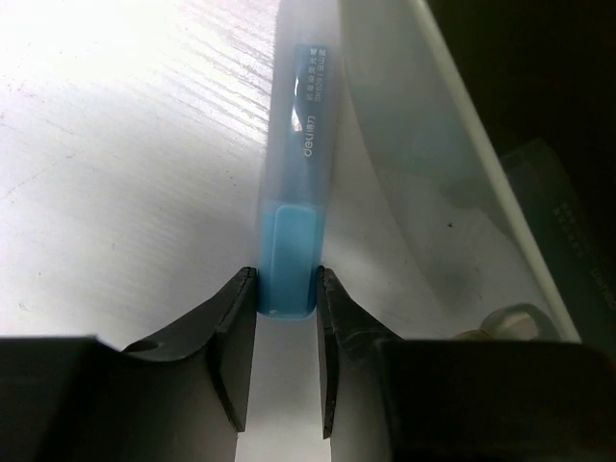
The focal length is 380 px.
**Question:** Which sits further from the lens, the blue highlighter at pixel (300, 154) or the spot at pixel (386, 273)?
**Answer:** The spot at pixel (386, 273)

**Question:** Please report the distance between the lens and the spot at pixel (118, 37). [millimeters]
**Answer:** Roughly 132 millimeters

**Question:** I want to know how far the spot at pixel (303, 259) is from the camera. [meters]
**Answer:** Roughly 0.139 meters

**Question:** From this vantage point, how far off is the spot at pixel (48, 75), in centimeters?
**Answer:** Roughly 13.2 centimeters

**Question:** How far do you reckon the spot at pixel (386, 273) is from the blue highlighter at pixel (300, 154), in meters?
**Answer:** Roughly 0.061 meters

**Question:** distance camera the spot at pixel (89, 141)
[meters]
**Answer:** Roughly 0.137 meters

